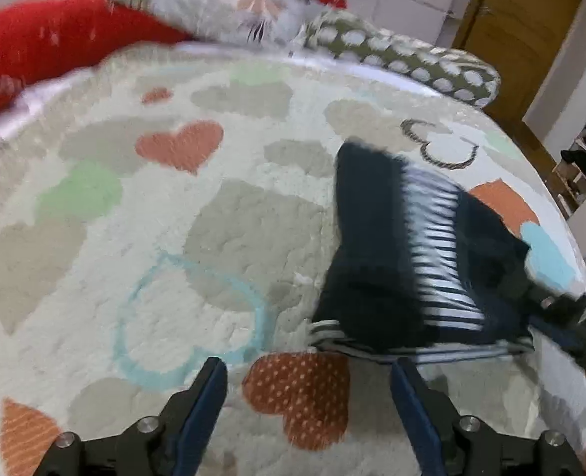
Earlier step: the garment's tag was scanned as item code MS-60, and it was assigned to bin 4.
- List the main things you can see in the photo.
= Folded dark garment, patterned fabric, gripper fingers
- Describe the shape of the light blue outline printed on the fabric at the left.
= It is a heart-shaped outline.
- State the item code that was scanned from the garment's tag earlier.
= MS-60
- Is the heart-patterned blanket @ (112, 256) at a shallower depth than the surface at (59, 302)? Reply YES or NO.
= NO.
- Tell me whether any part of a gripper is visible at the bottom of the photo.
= Yes, two dark fingers
